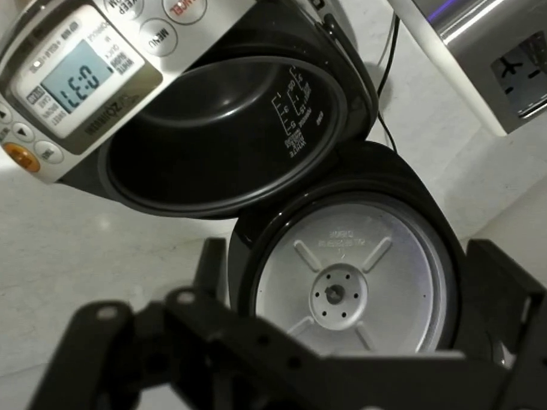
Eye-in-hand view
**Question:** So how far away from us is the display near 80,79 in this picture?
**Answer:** 25.4 cm.

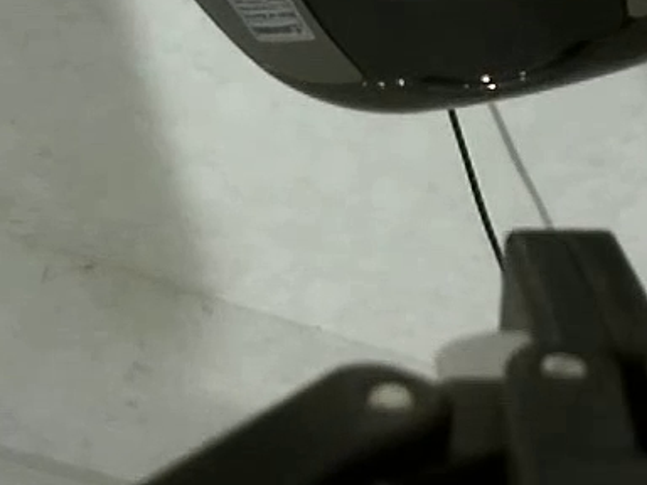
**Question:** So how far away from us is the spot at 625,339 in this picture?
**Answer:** 13.6 cm.

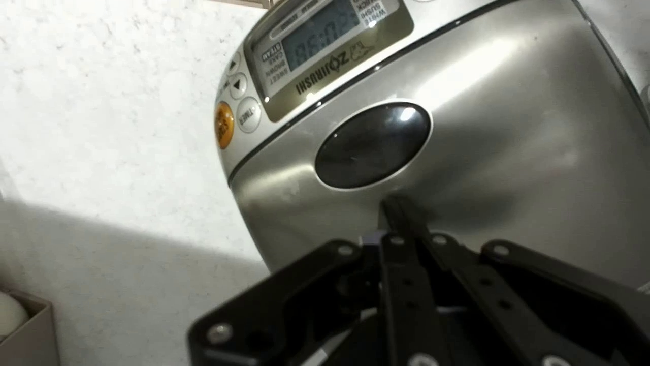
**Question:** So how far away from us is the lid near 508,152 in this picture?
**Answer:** 15.9 cm.

